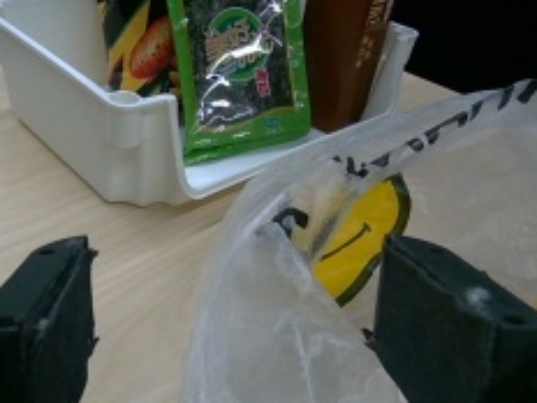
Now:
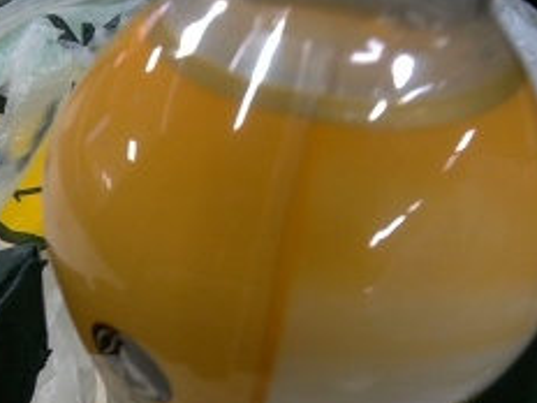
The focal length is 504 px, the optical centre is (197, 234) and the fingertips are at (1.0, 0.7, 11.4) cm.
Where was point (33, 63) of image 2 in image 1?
[325, 190]
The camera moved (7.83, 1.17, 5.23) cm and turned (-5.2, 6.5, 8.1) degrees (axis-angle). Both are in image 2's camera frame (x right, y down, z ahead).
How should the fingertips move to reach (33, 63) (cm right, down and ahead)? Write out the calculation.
In image 1: (325, 190)
Lens distortion: small
Corrected for the turn = (325, 190) rotated by (5.2, -6.5, -8.1) degrees = (256, 131)
Shift in x = 256 - 33 = 223 px
Pixels from centre = 256 - 197 = 59 px
Depth = (focal length * move right - pixels from centre * move ahead) / shift = (504 * 7.83 - 59 * 5.23) / 223 = (3946.32 - 308.57) / 223 = 3637.75 / 223 = 16.3 cm
Right of the camera = (x - centre x) * depth / focal length = (33 - 197) * 16.3 / 504 = -5.3 cm
Down from the camera = (y - centre y) * depth / focal length = (63 - 234) * 16.3 / 504 = -5.5 cm
Offset = (right, down, depth) - fingertips = (-5.3, -5.5, 16.3) - (1.0, 0.7, 11.4) = (-6.3, -6.2, 4.9) cm
Between the fingers? no
